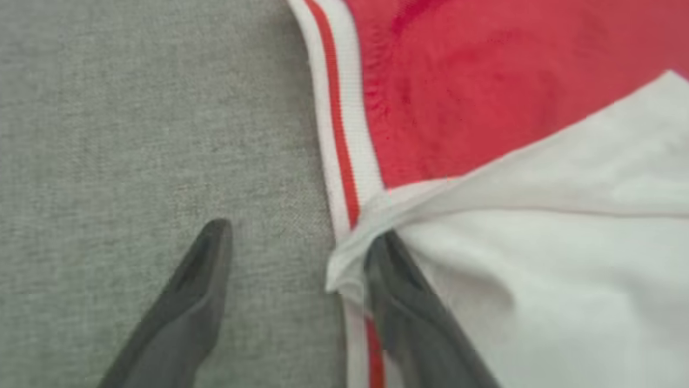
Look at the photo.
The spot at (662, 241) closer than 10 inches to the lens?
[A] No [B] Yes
B
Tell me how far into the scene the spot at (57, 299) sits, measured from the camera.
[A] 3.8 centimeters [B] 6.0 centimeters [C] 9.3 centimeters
C
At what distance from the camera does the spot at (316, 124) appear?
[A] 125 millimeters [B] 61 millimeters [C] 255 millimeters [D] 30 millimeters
A
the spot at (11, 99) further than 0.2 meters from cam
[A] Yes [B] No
B
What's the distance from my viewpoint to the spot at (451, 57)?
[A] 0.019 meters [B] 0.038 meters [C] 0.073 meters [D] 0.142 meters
D
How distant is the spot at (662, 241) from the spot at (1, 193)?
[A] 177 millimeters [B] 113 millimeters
A
